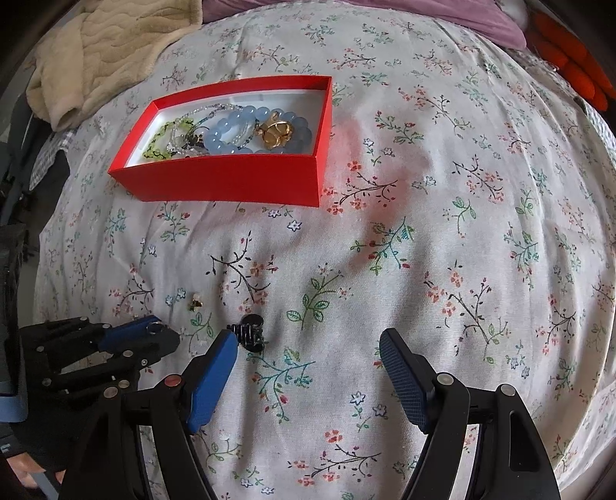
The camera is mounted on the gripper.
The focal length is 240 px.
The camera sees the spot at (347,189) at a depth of 171 mm.
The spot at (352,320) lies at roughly 145 mm from the camera.
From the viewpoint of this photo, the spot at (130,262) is 170 mm away.
